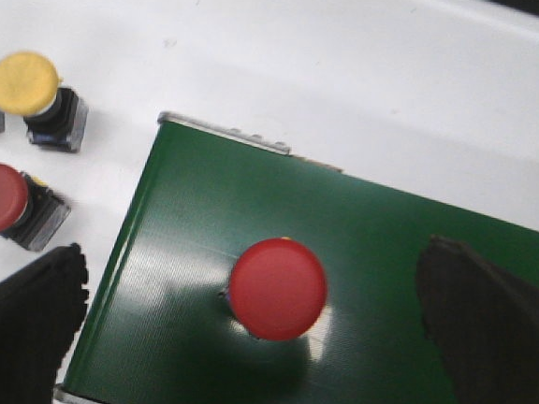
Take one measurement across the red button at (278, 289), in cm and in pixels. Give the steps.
Physical span ≈ 3.8 cm
Opposite edges: (228, 289), (326, 289)
Apparent span = 326 − 228 = 98 px
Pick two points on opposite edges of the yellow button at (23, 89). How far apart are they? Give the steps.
Physical span ≈ 3.6 cm
Opposite edges: (23, 51), (23, 115)
Apparent span = 115 − 51 = 64 px
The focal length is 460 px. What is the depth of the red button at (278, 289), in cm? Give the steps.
Distance from the camera = focal length × physical span ÷ apparent span = 460 × 3.8 ÷ 98 = 17.8 cm
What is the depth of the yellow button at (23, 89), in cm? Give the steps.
Distance from the camera = focal length × physical span ÷ apparent span = 460 × 3.6 ÷ 64 = 25.9 cm
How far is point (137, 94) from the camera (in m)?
0.339
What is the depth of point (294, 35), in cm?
36.1
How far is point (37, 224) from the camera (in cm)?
27.8
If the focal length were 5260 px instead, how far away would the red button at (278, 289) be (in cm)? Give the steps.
Distance from the camera = focal length × physical span ÷ apparent span = 5260 × 3.8 ÷ 98 = 204.0 cm
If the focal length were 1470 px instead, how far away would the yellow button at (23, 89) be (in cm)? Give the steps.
Distance from the camera = focal length × physical span ÷ apparent span = 1470 × 3.6 ÷ 64 = 82.7 cm
